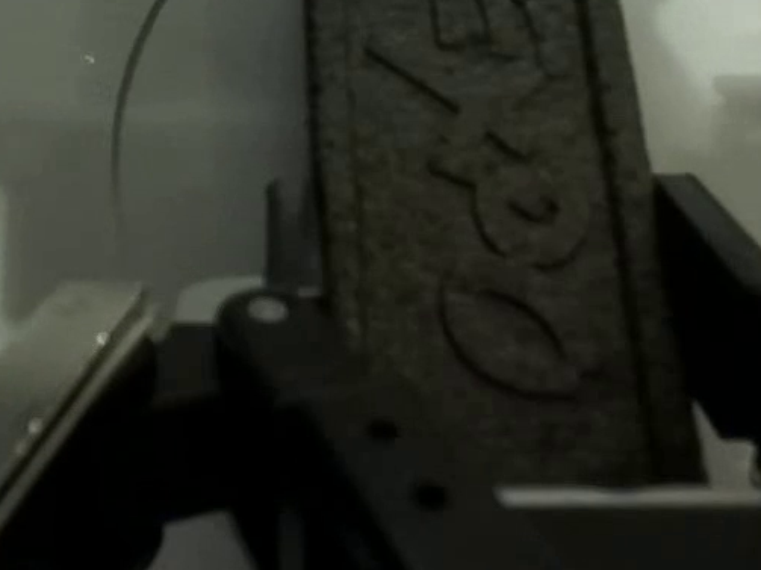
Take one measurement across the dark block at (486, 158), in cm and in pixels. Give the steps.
Real size ≈ 4.5 cm
Edges: (313, 190), (642, 131)
Apparent size = √((642 - 313)² + (190 - 131)²) = 334 px
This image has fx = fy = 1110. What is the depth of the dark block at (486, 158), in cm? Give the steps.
Depth = focal length · real size / apparent size = 1110 · 4.5 / 334 = 15.0 cm
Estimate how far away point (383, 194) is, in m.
0.148
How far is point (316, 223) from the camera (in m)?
0.155
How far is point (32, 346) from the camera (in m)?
0.114
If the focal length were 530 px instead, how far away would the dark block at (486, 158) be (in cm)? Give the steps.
Depth = focal length · real size / apparent size = 530 · 4.5 / 334 = 7.1 cm
